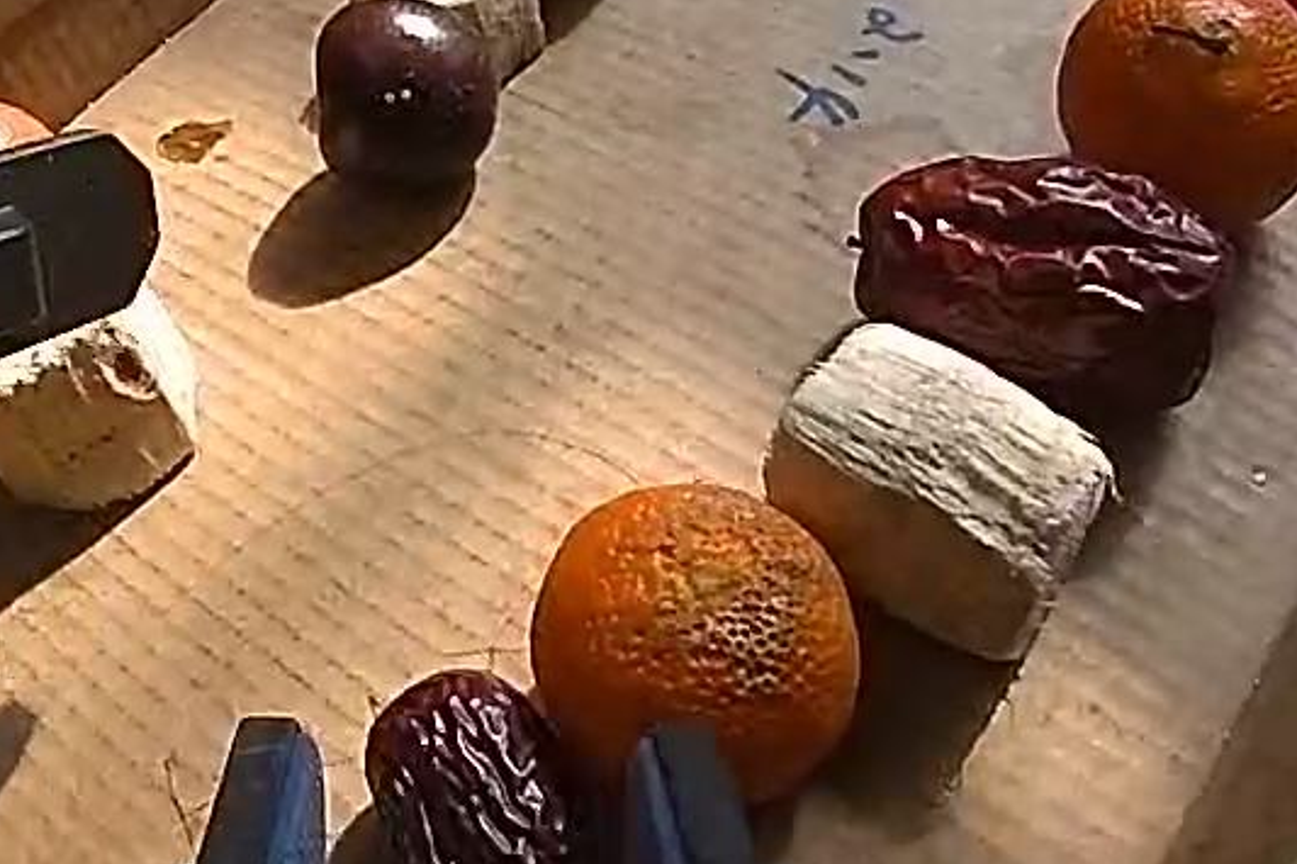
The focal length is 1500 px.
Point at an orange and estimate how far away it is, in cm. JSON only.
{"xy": [692, 599], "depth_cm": 13.3}
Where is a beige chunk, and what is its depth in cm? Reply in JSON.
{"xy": [935, 478], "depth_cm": 13.8}
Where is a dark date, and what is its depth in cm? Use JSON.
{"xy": [1084, 281], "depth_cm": 15.1}
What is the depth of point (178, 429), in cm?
18.5
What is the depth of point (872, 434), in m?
0.14
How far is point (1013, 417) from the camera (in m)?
0.14
